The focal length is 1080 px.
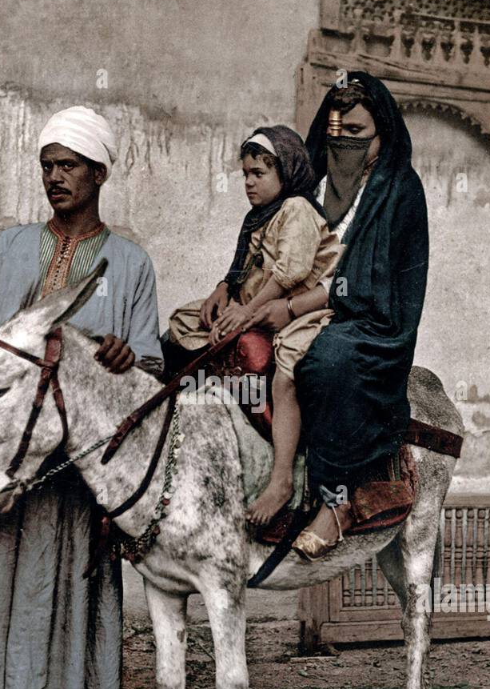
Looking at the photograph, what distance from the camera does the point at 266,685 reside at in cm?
580

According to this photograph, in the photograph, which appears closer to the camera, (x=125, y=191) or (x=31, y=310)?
(x=31, y=310)

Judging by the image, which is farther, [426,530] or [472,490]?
[472,490]

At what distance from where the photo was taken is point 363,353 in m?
4.16

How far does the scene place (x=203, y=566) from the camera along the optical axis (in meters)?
3.91

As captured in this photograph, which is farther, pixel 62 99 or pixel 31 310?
pixel 62 99

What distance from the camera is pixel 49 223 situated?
13.7ft

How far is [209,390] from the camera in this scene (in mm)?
4098

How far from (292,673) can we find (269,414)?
2.48 metres

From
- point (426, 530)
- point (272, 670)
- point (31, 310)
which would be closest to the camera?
point (31, 310)

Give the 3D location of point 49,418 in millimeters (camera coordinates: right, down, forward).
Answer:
(-679, 257, 3714)

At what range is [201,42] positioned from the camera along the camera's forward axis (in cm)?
633

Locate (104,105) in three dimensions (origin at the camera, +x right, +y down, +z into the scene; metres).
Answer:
(-0.80, -1.35, 6.20)

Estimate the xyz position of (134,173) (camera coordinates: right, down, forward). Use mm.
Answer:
(-632, -975, 6252)

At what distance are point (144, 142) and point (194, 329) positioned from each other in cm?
230

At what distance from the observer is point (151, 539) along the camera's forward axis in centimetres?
389

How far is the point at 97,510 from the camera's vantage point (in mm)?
4015

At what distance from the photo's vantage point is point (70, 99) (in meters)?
6.14

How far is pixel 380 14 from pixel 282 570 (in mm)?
3863

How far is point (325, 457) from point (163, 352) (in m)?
0.80

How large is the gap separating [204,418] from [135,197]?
99.8 inches

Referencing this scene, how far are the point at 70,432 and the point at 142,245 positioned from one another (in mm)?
2578

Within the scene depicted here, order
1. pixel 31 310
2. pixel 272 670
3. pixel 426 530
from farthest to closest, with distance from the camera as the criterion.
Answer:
pixel 272 670, pixel 426 530, pixel 31 310
